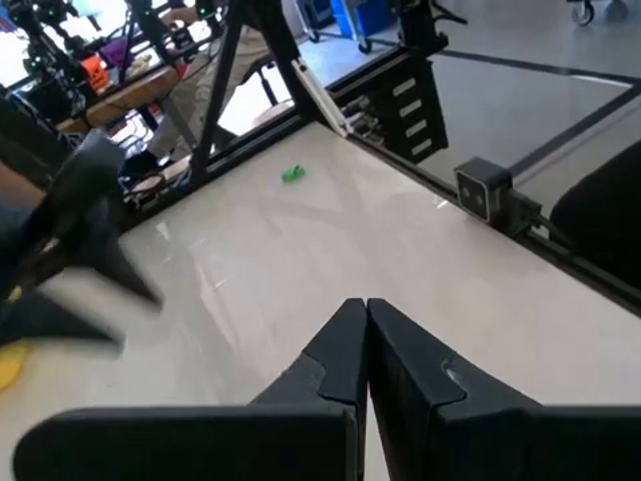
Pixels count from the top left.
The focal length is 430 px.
Say the depth of point (454, 79). Use a full sentence.
In camera coordinates, point (454, 79) has a depth of 7.7 ft.

More than 3 ft between the camera and point (528, 114)?
yes

Estimate the camera's range to point (51, 198). Use a full sentence.
Point (51, 198) appears at a camera distance of 0.7 ft.

What's the camera depth reading for point (544, 20)? Use a full sentence.
From where the picture was taken, point (544, 20) is about 8.2 ft away.

How far does point (413, 332) lie from the point of view of this shot? Use a full sentence.
The photo places point (413, 332) at a depth of 0.3 ft.

What's the distance to point (191, 28) from the camera position? Use a full sentence.
In this image, the depth of point (191, 28) is roughly 6.7 ft.

Distance from camera to point (309, 458): does it exceed 0.2 ft?
no

How far do you reckon point (454, 79) is from point (528, 114)? Use a full sentence.
The real-world distance between point (454, 79) and point (528, 114) is approximately 2.1 ft.

